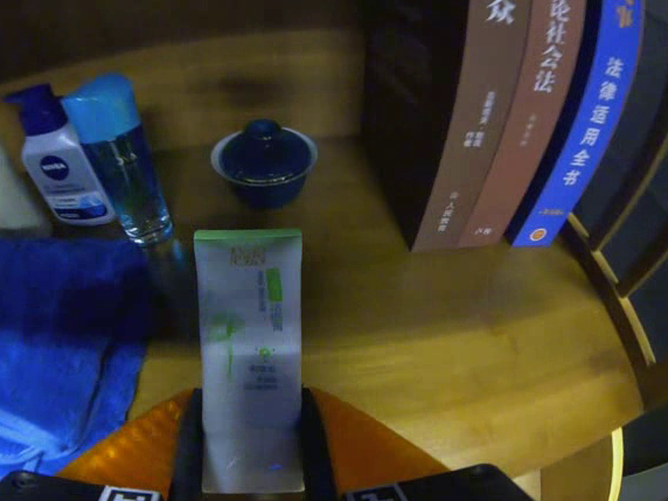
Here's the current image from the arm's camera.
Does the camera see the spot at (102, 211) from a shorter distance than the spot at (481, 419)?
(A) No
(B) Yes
A
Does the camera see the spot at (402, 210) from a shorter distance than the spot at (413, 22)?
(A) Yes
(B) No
B
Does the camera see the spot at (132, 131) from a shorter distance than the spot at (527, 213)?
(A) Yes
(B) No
A
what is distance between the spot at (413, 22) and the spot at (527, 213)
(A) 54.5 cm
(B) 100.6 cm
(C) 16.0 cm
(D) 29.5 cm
C
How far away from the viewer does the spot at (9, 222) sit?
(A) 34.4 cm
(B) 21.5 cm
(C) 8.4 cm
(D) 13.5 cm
B
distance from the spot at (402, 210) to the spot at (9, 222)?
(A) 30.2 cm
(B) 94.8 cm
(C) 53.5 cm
A
